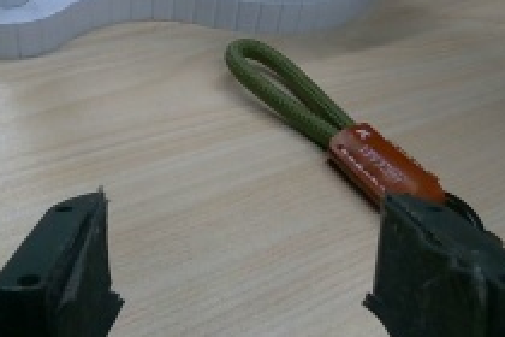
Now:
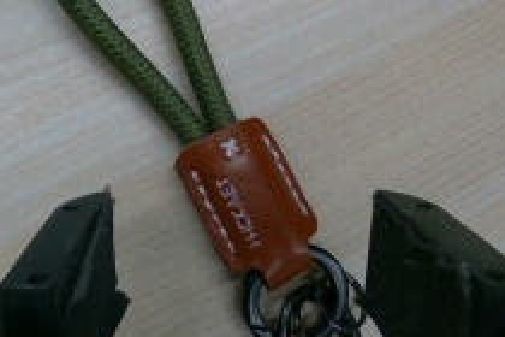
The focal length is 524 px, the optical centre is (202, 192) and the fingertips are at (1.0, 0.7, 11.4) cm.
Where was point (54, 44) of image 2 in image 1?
[234, 108]
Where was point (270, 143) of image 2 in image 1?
[387, 137]
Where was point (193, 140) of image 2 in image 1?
[336, 135]
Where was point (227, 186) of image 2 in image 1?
[368, 151]
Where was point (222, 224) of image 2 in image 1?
[372, 175]
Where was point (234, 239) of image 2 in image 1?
[385, 183]
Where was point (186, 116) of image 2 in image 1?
[327, 128]
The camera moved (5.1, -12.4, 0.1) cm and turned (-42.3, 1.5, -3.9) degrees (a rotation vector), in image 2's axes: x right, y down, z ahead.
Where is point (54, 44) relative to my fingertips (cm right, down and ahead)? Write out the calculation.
In image 1: (234, 108)
Lens distortion: small
Corrected for the turn = (234, 108) rotated by (42.3, -1.5, 3.9) degrees = (262, -459)
Shift in y = -459 - 44 = -503 px
Pixels from centre = -459 - 192 = -651 px
Depth = (focal length * move down - pixels from centre * move ahead) / shift = (524 * (-12.4) - (-651) * 0.1) / (-503) = (-6497.6 - (-65.1)) / (-503) = -6432.5 / (-503) = 12.8 cm
Right of the camera = (x - centre x) * depth / focal length = (54 - 202) * 12.8 / 524 = -3.6 cm
Down from the camera = (y - centre y) * depth / focal length = (44 - 192) * 12.8 / 524 = -3.6 cm
Offset = (right, down, depth) - fingertips = (-3.6, -3.6, 12.8) - (1.0, 0.7, 11.4) = (-4.6, -4.3, 1.4) cm
Is that point where the fingertips would close? no
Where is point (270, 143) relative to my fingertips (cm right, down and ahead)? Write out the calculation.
In image 1: (387, 137)
Lens distortion: small
Corrected for the turn = (387, 137) rotated by (42.3, -1.5, 3.9) degrees = (477, -367)
Shift in y = -367 - 143 = -510 px
Pixels from centre = -367 - 192 = -559 px
Depth = (focal length * move down - pixels from centre * move ahead) / shift = (524 * (-12.4) - (-559) * 0.1) / (-510) = (-6497.6 - (-55.9)) / (-510) = -6441.7 / (-510) = 12.6 cm
Right of the camera = (x - centre x) * depth / focal length = (270 - 202) * 12.6 / 524 = 1.6 cm
Down from the camera = (y - centre y) * depth / focal length = (143 - 192) * 12.6 / 524 = -1.2 cm
Offset = (right, down, depth) - fingertips = (1.6, -1.2, 12.6) - (1.0, 0.7, 11.4) = (0.6, -1.9, 1.2) cm
Is that point where the fingertips would close? no
